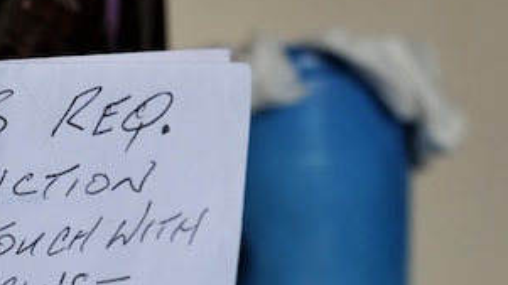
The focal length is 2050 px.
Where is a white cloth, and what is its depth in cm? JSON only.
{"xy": [373, 66], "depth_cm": 53.3}
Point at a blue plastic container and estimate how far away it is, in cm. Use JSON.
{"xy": [323, 253], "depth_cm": 53.4}
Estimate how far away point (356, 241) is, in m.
0.541
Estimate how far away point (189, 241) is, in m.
0.373
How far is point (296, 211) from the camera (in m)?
0.531
